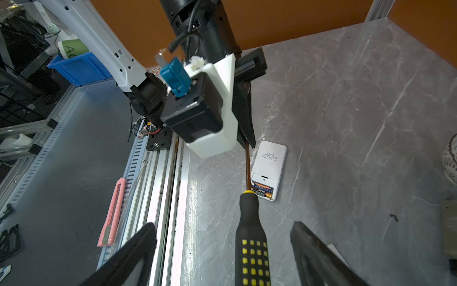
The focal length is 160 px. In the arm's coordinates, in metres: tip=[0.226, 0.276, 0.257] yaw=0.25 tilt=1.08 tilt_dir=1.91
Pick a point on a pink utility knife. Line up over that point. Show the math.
Pink utility knife: at (111, 212)
Spot straight below the gripper: (231, 237)
Error right in the picture ~ -0.298 m
Error up in the picture ~ 0.068 m
Picture right, in the arm's axes = (cos(yaw), sin(yaw)) = (cos(0.25), sin(0.25)) = (0.969, 0.247)
Picture up, in the arm's axes = (-sin(yaw), cos(yaw)) = (-0.247, 0.969)
Move = error right * picture right + error up * picture up = -0.298 * (0.969, 0.247) + 0.068 * (-0.247, 0.969) = (-0.306, -0.008) m
Goal = tip + move = (0.226, 0.276) + (-0.306, -0.008) = (-0.080, 0.268) m
Distance to move = sqrt((-0.306)**2 + (-0.008)**2) = 0.306 m
Lined up already (within 0.02 m)? 0.306 >= 0.02, so no
